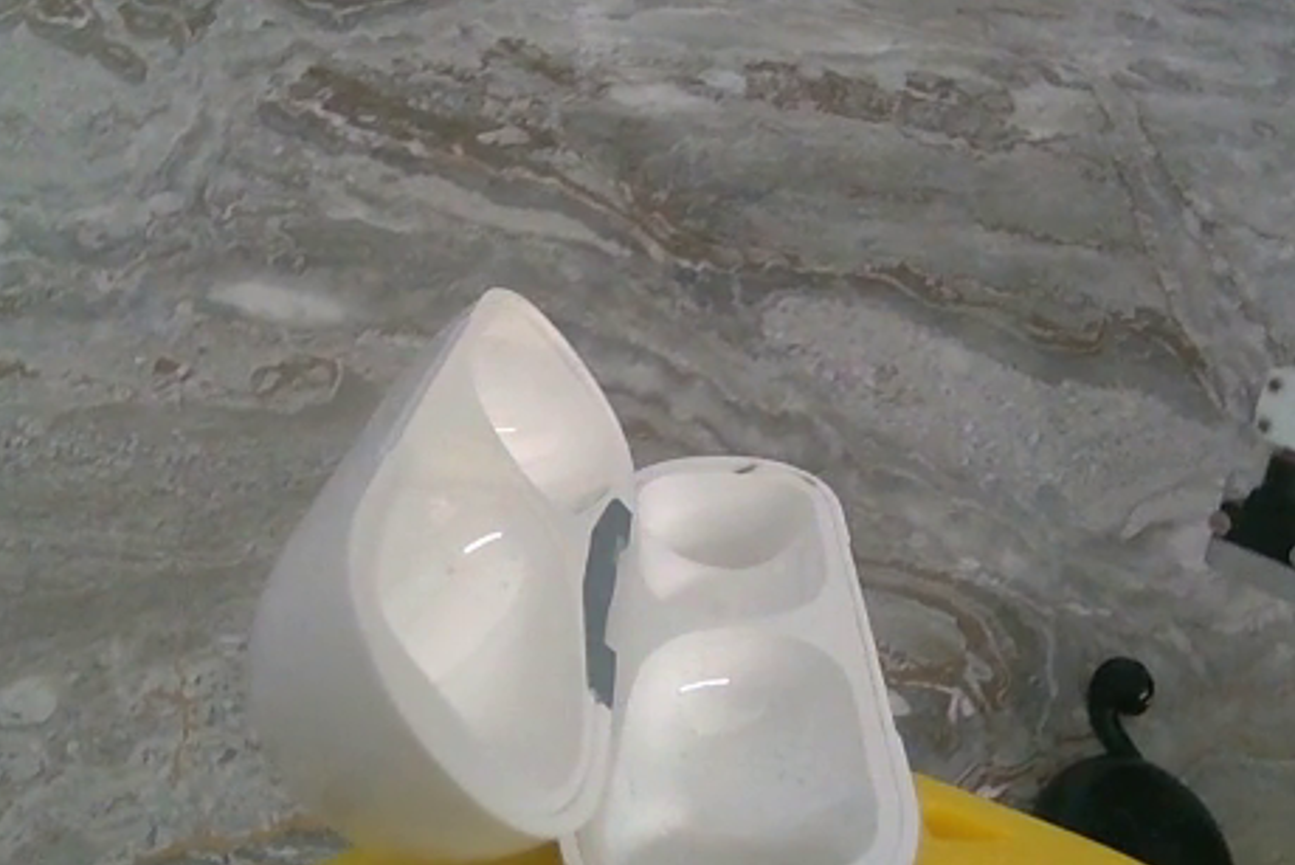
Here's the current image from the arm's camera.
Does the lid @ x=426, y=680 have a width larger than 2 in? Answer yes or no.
No
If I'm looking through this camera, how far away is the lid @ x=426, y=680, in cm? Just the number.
5.9
